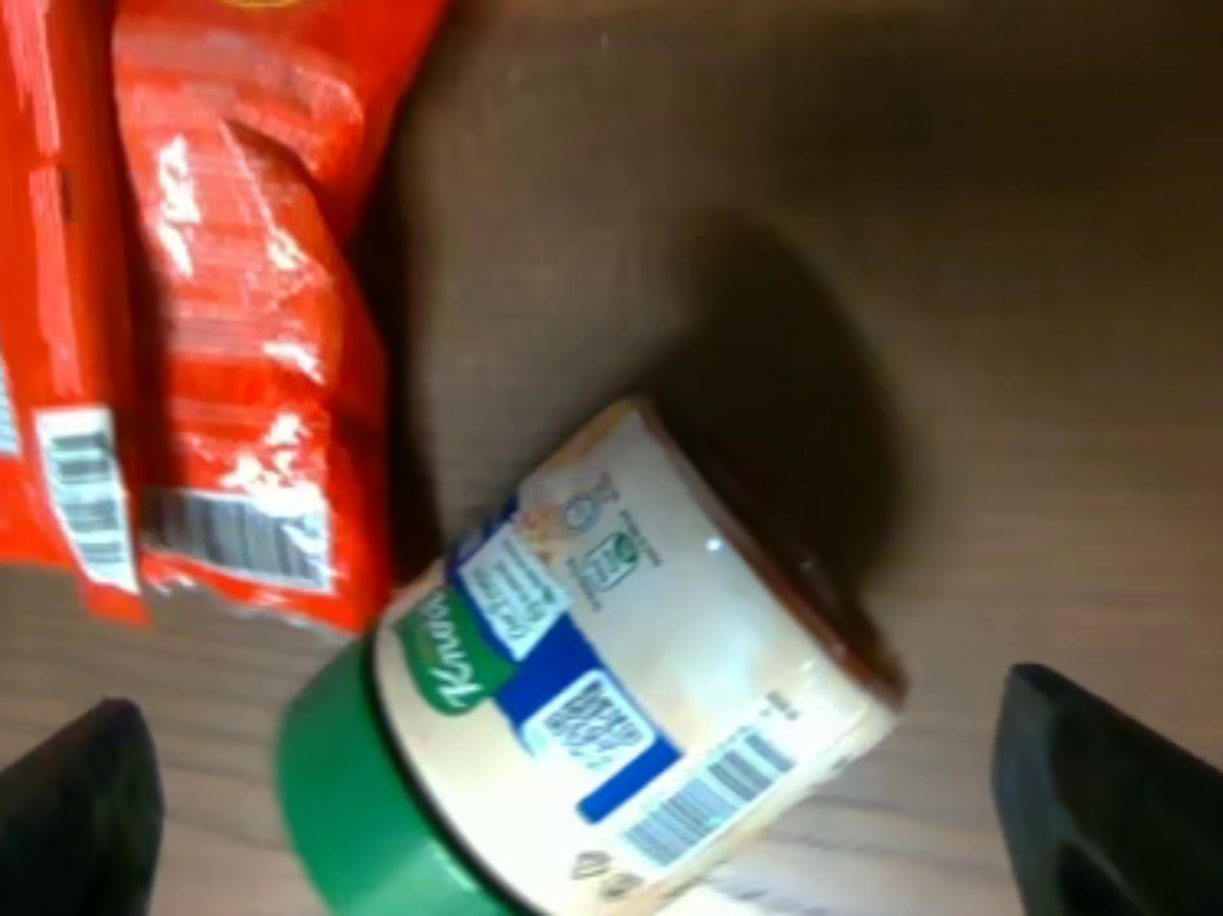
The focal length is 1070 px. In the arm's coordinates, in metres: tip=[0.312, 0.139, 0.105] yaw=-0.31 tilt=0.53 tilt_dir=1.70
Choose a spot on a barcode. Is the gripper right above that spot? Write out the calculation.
Barcode: pixel (750, 763)
Where the gripper would land: (640, 665)
Offset right in the image: about 0.014 m
Offset up in the image: about -0.013 m
Image right, in the arm's axes = (cos(yaw), sin(yaw)) = (cos(-0.31), sin(-0.31)) = (0.952, -0.305)
Image up, in the arm's axes = (-sin(yaw), cos(yaw)) = (0.305, 0.952)
Move = offset right * image right + offset up * image up = 0.014 * (0.952, -0.305) + (-0.013) * (0.305, 0.952) = (0.009, -0.017) m
New position = tip + move = (0.312, 0.139) + (0.009, -0.017) = (0.321, 0.122) m
Length of the move = sqrt(0.009^2 + (-0.017)^2) = 0.019 m
Lined up (within 0.02 m)? 0.019 < 0.02, so yes
